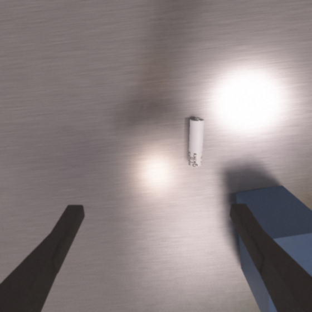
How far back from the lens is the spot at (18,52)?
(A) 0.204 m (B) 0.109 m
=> (A)
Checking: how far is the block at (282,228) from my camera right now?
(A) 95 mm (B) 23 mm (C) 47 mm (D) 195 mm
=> (D)
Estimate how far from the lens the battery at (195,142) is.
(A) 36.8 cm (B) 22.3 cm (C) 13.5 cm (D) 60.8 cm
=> (B)
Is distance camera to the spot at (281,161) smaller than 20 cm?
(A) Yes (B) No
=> (B)
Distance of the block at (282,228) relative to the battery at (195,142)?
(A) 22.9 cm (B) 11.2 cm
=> (B)
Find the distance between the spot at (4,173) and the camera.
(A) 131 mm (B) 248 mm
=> (B)
